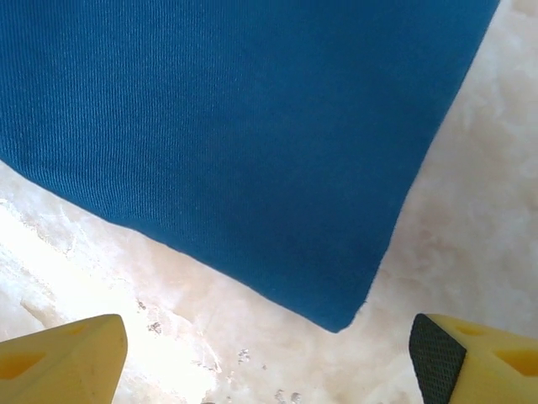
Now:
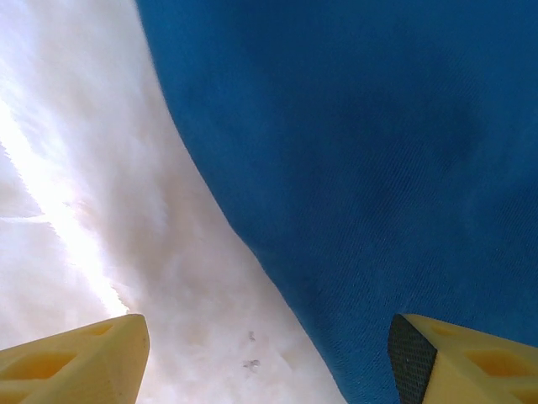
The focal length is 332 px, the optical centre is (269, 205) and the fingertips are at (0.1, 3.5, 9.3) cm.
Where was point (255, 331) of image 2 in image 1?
[142, 300]
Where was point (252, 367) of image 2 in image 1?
[156, 329]
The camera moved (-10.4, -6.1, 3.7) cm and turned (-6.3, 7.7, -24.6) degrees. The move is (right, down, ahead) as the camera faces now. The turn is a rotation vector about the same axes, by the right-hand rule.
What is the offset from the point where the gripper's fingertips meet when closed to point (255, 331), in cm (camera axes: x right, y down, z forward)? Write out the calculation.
In image 1: (142, 300)
Lens distortion: small
Without the rotation = (142, 300) rotated by (6.3, -7.7, 24.6) degrees = (69, 194)
Disparity in x = 69 - 255 = -186 px
Pixels from centre = 69 - 269 = -200 px
Depth = (focal length · move right - pixels from centre · move ahead) / disparity = (332 · (-10.4) - (-200) · 3.7) / (-186) = (-3452.8 - (-740)) / (-186) = -2712.8 / (-186) = 14.6 cm
Right of the camera = (x - centre x) · depth / focal length = (255 - 269) · 14.6 / 332 = -0.6 cm
Down from the camera = (y - centre y) · depth / focal length = (331 - 205) · 14.6 / 332 = 5.5 cm
From the fingertips = (right, down, depth) - fingertips = (-0.6, 5.5, 14.6) - (0.1, 3.5, 9.3) = (-0.7, 2.0, 5.3) cm
Between the fingers? no
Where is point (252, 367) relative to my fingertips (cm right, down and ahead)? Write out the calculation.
In image 1: (156, 329)
Lens distortion: small
Without the rotation = (156, 329) rotated by (6.3, -7.7, 24.6) degrees = (72, 227)
Disparity in x = 72 - 252 = -180 px
Pixels from centre = 72 - 269 = -197 px
Depth = (focal length · move right - pixels from centre · move ahead) / disparity = (332 · (-10.4) - (-197) · 3.7) / (-180) = (-3452.8 - (-728.9)) / (-180) = -2723.9 / (-180) = 15.1 cm
Right of the camera = (x - centre x) · depth / focal length = (252 - 269) · 15.1 / 332 = -0.8 cm
Down from the camera = (y - centre y) · depth / focal length = (367 - 205) · 15.1 / 332 = 7.4 cm
From the fingertips = (right, down, depth) - fingertips = (-0.8, 7.4, 15.1) - (0.1, 3.5, 9.3) = (-0.9, 3.9, 5.8) cm
Between the fingers? no
